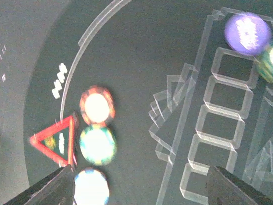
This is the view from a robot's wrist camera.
* **distance camera to the triangle at (57, 140):** 232 millimetres
* **the spot at pixel (117, 106) depth estimate:** 240 millimetres
* **depth reading for the spot at pixel (168, 182):** 226 millimetres
* **distance the spot at pixel (168, 182) to the triangle at (57, 140):** 140 millimetres
* **the spot at pixel (181, 139) camera range:** 229 millimetres
